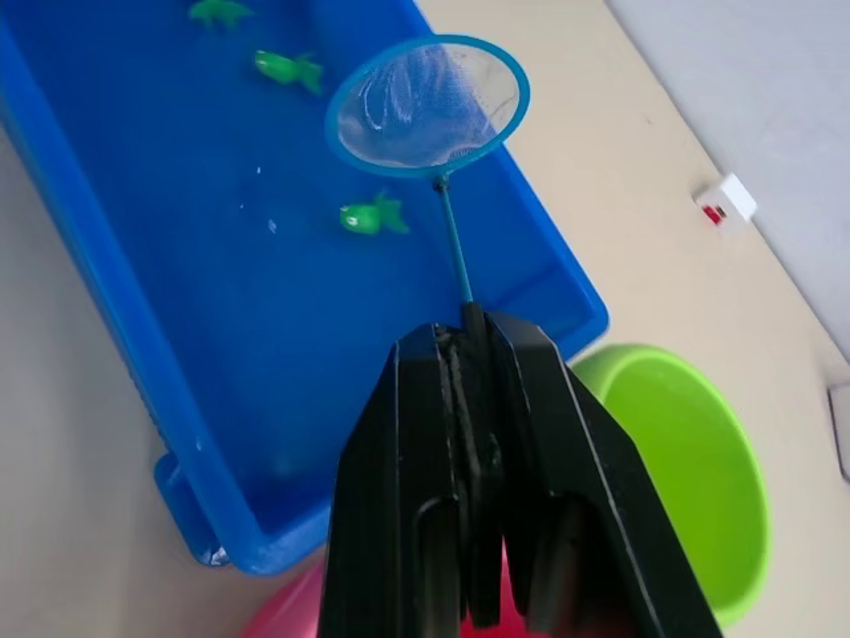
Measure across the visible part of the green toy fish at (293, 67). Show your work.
Physical size ≈ 3.5 cm
Edges: (255, 55), (321, 77)
Apparent size = sqrt((321 - 255)^2 + (77 - 55)^2) = 70 px
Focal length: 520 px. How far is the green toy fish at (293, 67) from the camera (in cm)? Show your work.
Depth = focal length * physical size / apparent size = 520 * 3.5 / 70 = 26.0 cm
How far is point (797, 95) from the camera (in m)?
0.516
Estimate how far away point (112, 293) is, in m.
0.148
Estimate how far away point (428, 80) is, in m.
0.200
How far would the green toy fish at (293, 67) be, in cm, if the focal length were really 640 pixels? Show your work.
Depth = focal length * physical size / apparent size = 640 * 3.5 / 70 = 32.0 cm
